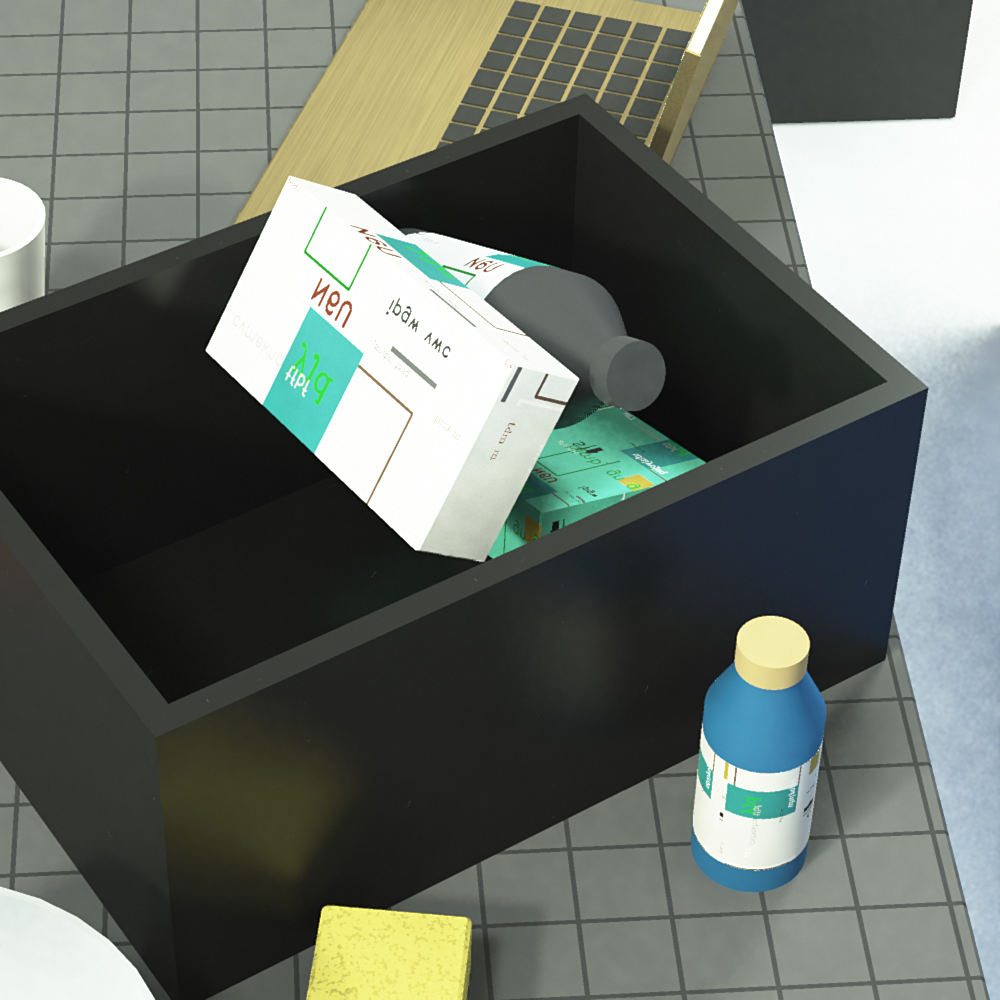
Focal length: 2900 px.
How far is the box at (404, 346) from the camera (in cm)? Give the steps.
Real size ≈ 9.8 cm
Edge pixels: (316, 454), (459, 280)
Apparent size = sqrt((459 - 316)^2 + (454 - 280)^2) = 225 px
Distance from the camera = focal length * real size / apparent size = 2900 * 9.8 / 225 = 126.3 cm
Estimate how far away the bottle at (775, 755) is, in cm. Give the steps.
Real size ≈ 5.0 cm
Edge pixels: (700, 747), (819, 760)
Apparent size = sqrt((819 - 700)^2 + (760 - 747)^2) = 120 px
Distance from the camera = focal length * real size / apparent size = 2900 * 5.0 / 120 = 120.8 cm
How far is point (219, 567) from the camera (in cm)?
140.7
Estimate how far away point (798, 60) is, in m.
2.679
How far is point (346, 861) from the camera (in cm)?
122.0
